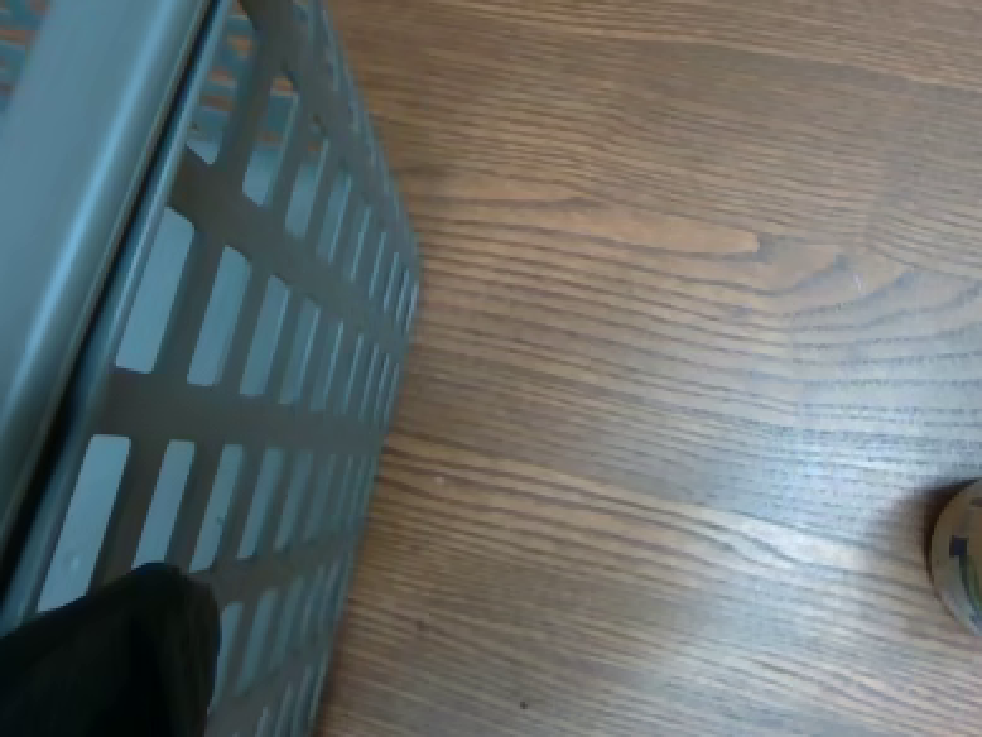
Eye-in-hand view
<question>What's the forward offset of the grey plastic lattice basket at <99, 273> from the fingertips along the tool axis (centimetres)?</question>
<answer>It's 0.8 centimetres.</answer>
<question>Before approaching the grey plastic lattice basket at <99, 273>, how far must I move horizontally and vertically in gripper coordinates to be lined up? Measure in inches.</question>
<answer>It's 2.0 inches to the left and 1.6 inches up.</answer>
